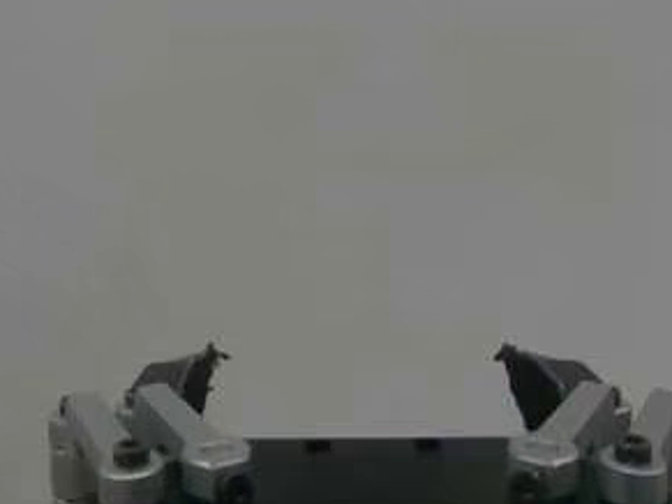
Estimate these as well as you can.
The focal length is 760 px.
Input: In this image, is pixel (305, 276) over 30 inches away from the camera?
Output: No.
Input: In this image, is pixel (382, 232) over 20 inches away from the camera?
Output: Yes.
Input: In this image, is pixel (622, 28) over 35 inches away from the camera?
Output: No.
